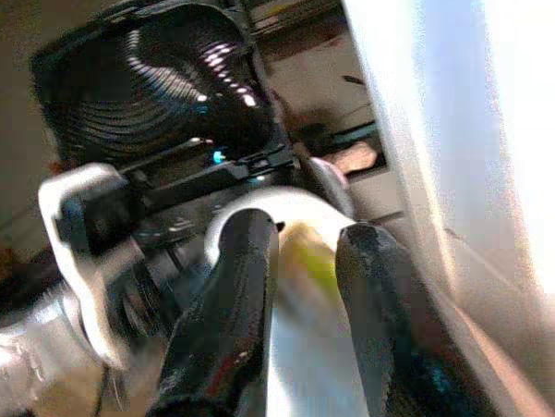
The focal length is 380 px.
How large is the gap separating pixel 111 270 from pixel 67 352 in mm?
79

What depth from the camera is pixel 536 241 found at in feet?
0.66

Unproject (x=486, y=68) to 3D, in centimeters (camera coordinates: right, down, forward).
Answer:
(10.1, -6.8, 17.8)

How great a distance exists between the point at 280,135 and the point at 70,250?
0.55 metres

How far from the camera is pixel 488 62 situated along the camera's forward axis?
0.573ft

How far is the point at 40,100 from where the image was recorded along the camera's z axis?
27.80 inches

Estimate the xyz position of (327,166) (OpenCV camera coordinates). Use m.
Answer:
(0.081, -0.068, 0.604)

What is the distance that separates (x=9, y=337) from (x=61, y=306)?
0.04m

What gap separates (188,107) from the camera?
0.69 metres

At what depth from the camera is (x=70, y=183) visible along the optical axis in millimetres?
203

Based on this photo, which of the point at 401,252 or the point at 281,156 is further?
the point at 281,156

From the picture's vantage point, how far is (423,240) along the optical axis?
1.147 ft

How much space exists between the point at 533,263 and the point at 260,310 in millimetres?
201

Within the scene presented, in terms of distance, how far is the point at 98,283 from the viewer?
8.35 inches

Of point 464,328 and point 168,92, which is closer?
point 464,328

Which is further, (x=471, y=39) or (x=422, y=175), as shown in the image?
(x=422, y=175)

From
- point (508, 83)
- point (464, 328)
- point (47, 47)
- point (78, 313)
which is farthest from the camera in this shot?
point (47, 47)

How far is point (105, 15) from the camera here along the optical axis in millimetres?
665

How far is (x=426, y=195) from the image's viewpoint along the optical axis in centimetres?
33.2

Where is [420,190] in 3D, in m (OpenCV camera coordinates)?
(0.128, -0.017, 0.333)

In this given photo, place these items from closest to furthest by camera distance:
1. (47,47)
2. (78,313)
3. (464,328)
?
(464,328), (78,313), (47,47)

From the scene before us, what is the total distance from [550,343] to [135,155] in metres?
0.68

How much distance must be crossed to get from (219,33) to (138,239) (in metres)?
0.55
